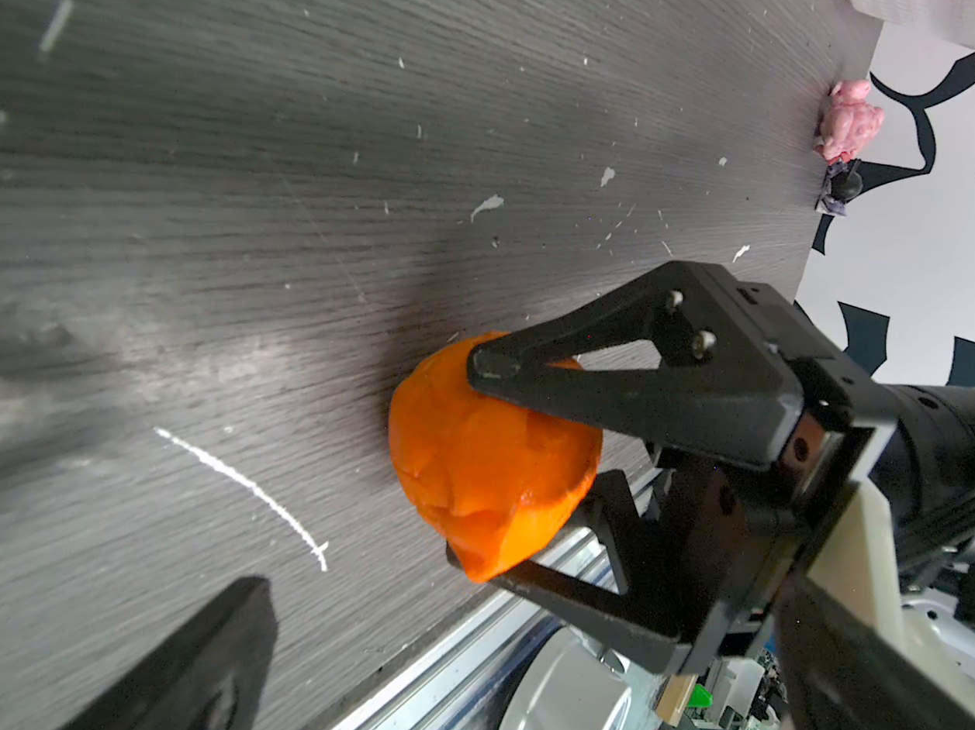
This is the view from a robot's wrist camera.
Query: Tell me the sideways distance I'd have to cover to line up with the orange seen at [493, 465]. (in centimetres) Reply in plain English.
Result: The horizontal offset in the image from the tool tip to the orange seen at [493, 465] is 0.4 cm left.
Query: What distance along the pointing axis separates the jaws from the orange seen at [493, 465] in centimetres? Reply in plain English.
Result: Looking down the gripper's axis, the fingertips are behind the orange seen at [493, 465] by 4.3 cm.
